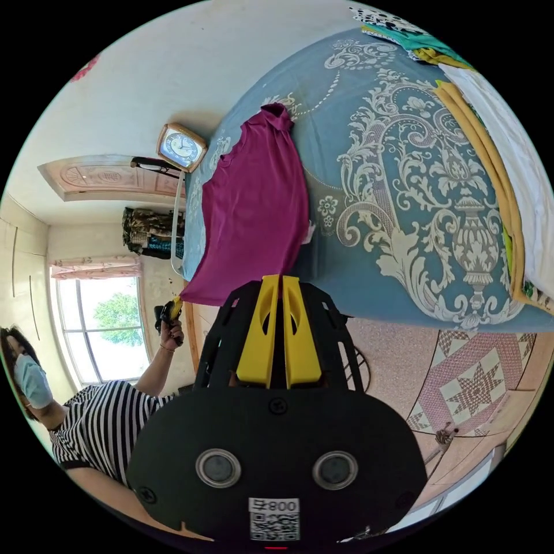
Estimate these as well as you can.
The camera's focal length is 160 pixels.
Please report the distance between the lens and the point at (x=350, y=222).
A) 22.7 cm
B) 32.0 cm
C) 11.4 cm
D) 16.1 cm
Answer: A
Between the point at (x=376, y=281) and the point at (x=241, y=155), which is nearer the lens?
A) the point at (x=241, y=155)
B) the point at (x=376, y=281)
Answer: B
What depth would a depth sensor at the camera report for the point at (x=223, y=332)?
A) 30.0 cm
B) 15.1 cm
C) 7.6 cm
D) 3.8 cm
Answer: C
